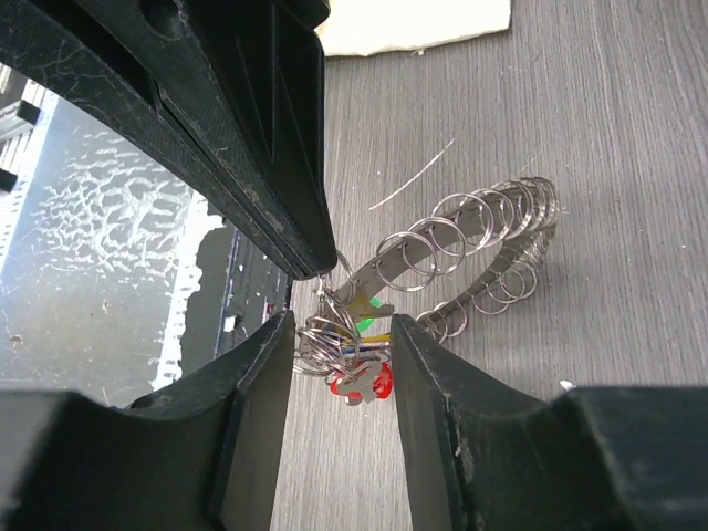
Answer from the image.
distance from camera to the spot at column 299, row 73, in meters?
0.142 meters.
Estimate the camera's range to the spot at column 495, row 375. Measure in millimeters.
255 millimeters.
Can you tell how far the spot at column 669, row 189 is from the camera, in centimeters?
24.2 centimeters.
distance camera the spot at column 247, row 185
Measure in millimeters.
117 millimeters.
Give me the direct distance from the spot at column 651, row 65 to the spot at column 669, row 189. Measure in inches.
3.4 inches.
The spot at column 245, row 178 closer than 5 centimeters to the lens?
No.
